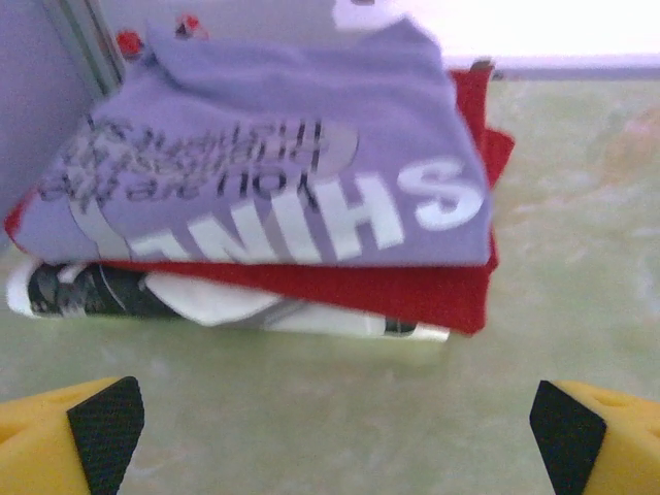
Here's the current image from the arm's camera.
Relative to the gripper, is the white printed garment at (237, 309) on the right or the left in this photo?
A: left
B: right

A

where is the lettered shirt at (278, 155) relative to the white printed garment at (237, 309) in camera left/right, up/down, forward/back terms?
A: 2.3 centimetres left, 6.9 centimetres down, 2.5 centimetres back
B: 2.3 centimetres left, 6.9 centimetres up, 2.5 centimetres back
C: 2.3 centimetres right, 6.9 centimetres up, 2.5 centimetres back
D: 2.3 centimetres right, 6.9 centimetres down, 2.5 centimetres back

C

